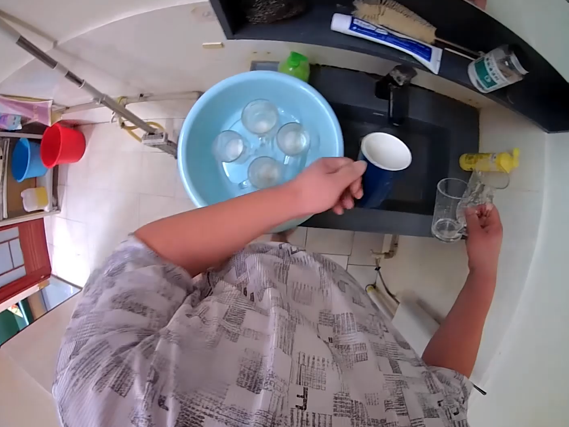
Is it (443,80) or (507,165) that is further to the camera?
(443,80)

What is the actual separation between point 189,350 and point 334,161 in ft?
1.004

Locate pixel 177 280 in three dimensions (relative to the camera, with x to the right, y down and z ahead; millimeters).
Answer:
(-139, 86, 293)

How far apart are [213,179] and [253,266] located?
0.349m

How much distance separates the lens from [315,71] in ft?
2.125

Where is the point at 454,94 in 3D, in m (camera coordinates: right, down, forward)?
(0.546, -0.384, 0.595)

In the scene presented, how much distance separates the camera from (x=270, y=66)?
2.023 ft

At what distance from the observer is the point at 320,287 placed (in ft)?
1.125

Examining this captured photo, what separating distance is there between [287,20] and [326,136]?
31.3cm

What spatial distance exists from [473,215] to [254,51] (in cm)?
67.7

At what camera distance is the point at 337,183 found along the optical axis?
0.342 meters

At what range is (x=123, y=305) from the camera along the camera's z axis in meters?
0.186

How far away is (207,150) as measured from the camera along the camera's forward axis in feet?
1.915

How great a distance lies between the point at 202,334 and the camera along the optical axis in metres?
0.187

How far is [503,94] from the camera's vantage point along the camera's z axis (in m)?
0.323

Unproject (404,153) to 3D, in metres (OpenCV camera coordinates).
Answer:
(0.195, -0.097, 0.363)

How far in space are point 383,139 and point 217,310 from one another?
35.1 cm

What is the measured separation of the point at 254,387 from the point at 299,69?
0.648 m

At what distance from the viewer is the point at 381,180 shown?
1.290ft
